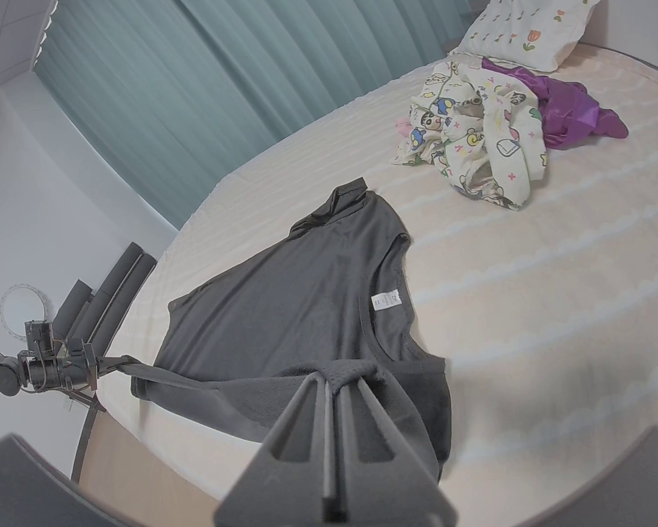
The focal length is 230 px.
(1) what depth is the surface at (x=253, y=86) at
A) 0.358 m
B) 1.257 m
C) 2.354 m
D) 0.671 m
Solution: B)
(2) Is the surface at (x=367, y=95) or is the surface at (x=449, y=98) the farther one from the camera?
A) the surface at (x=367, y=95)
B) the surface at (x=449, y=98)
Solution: A)
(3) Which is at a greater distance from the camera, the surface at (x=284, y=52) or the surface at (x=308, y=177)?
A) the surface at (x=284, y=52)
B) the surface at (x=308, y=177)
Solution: A)
